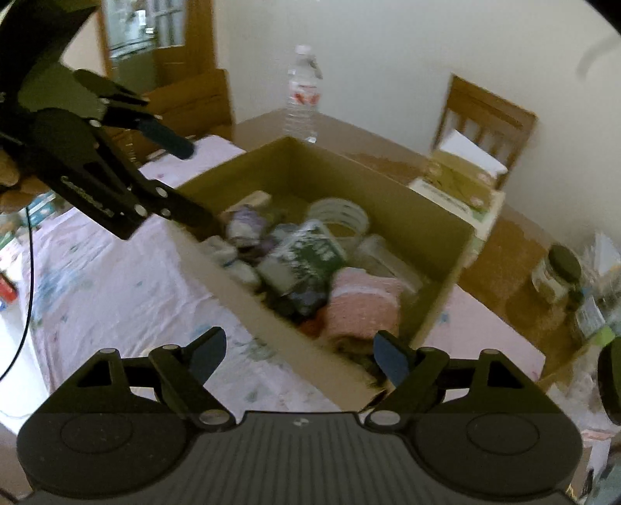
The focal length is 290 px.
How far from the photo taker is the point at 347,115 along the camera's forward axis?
4.545ft

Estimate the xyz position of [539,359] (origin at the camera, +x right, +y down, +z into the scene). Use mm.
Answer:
(325, 126, 277)

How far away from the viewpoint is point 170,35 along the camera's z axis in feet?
5.18

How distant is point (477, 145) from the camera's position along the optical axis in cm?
95.6

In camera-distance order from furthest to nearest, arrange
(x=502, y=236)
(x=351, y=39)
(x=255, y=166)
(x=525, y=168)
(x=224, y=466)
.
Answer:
1. (x=351, y=39)
2. (x=525, y=168)
3. (x=502, y=236)
4. (x=255, y=166)
5. (x=224, y=466)

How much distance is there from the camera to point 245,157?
0.35 meters

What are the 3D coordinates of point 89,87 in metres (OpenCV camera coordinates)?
(-0.154, -0.131, 0.137)

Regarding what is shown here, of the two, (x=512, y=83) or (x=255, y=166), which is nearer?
(x=255, y=166)

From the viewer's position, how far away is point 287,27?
3.989 ft

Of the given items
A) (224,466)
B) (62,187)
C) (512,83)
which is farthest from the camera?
(512,83)

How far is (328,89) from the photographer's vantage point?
4.438 feet

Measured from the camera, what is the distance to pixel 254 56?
1.50 meters

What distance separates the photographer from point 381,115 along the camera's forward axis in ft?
4.10

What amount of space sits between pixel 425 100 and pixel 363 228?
1090mm

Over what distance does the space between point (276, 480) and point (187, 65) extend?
2410 mm

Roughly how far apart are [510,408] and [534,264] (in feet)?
1.66

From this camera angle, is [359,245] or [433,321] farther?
[359,245]

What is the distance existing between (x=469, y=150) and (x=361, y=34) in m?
1.05

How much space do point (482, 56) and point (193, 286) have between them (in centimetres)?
125.9

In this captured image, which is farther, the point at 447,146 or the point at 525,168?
the point at 525,168

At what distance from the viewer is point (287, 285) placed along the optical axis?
0.29 metres

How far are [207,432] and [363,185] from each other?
0.35 meters

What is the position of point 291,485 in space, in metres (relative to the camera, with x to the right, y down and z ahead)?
(-0.001, 0.035, 0.037)
